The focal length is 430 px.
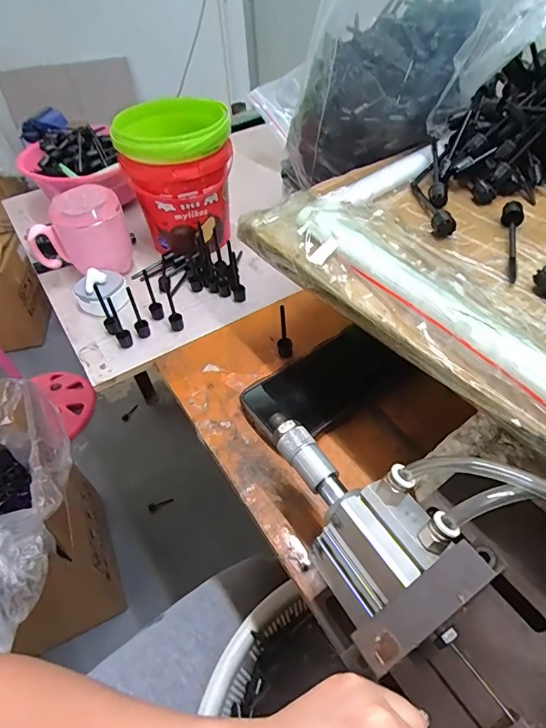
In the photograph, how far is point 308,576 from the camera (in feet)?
0.98

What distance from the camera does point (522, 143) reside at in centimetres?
34.4

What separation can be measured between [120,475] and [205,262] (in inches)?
32.67

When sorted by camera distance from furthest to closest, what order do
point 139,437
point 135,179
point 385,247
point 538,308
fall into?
point 139,437 > point 135,179 > point 385,247 > point 538,308

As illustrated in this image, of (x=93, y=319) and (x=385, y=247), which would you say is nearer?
(x=385, y=247)

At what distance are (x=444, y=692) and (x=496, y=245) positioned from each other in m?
0.29

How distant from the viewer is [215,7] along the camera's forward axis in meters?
1.37

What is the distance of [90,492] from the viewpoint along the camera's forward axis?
985 millimetres

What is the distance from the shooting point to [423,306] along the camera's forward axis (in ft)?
0.87

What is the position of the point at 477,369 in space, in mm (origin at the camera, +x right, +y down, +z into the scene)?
(113, 3, 236)

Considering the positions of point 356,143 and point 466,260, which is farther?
point 356,143

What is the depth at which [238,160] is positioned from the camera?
0.75m

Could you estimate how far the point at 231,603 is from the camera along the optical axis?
1.608 feet

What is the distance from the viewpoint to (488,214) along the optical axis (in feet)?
1.13

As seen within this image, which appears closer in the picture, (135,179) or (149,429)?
(135,179)

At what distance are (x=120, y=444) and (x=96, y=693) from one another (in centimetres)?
108.7

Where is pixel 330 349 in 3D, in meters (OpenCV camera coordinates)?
(0.057, -0.014, 0.428)

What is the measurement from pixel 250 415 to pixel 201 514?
773 mm

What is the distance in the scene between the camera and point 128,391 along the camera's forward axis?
133.6cm

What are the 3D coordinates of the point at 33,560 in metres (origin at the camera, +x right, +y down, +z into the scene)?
(-0.327, 0.268, 0.584)

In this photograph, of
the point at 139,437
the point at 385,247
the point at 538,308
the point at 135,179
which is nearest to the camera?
the point at 538,308

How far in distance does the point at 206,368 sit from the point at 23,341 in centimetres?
146.2

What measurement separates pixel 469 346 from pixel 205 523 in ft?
3.09
